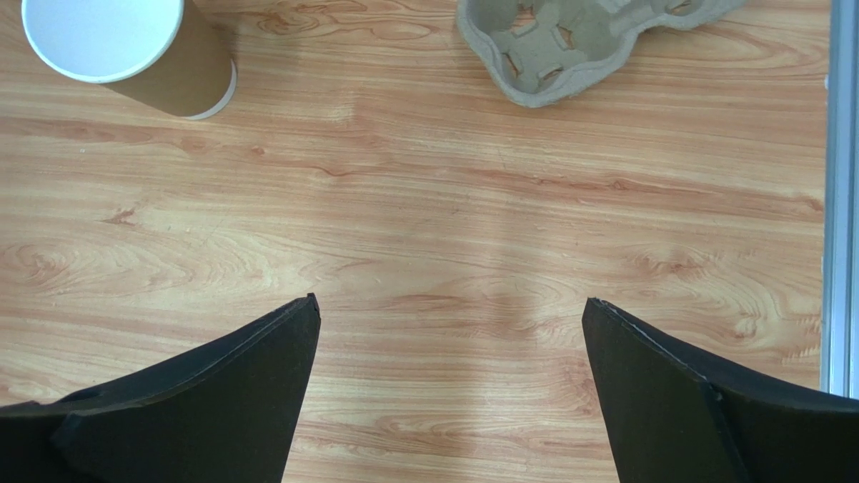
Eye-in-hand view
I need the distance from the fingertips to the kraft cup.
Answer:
It measures 237 millimetres.
